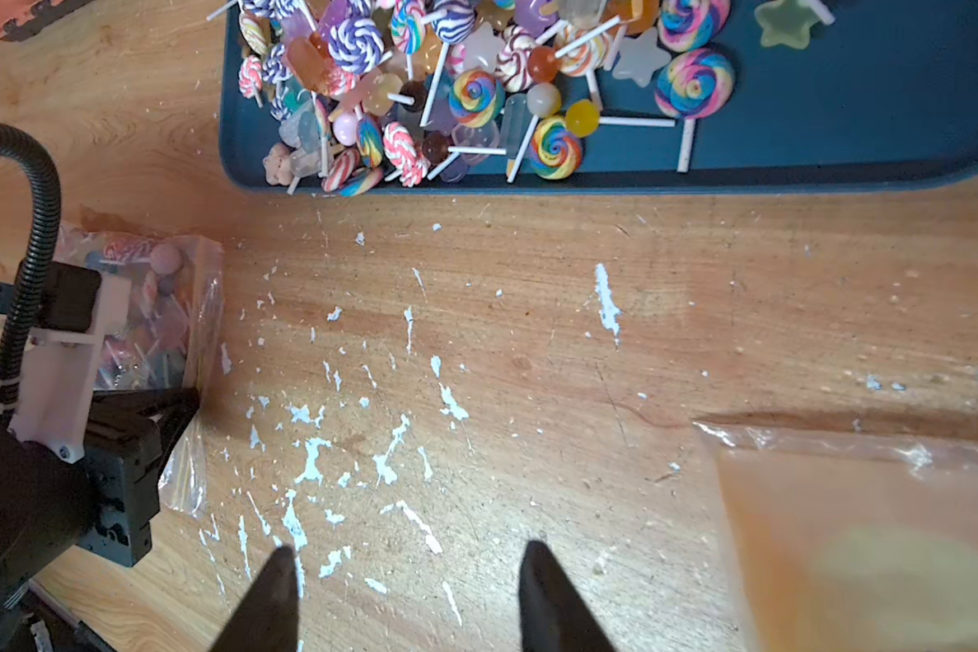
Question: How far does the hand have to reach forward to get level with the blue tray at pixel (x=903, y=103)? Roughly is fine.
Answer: Looks like 13 centimeters.

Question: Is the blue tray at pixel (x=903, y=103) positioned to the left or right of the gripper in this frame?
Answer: Hmm, right.

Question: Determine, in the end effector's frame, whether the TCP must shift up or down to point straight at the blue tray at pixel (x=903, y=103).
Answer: Move the gripper up.

